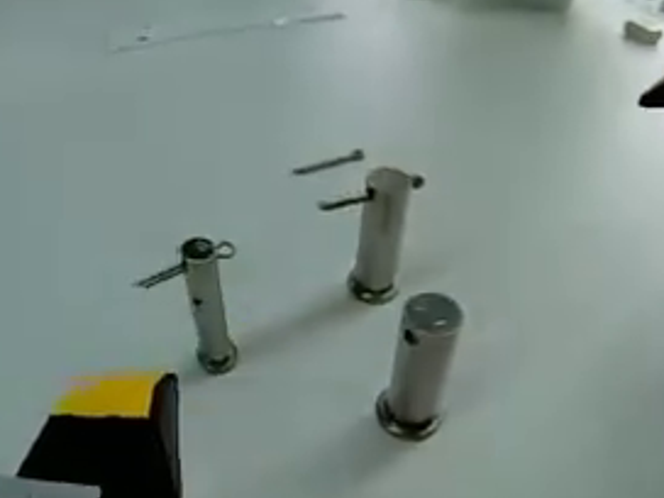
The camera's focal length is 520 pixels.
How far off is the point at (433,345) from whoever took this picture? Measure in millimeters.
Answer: 163 millimeters
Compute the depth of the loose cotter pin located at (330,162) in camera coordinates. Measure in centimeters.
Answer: 33.8 centimeters
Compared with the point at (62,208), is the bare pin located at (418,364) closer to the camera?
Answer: yes
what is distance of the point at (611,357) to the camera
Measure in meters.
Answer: 0.228 meters
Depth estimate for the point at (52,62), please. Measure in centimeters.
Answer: 42.7 centimeters
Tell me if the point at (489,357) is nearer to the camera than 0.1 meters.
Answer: no
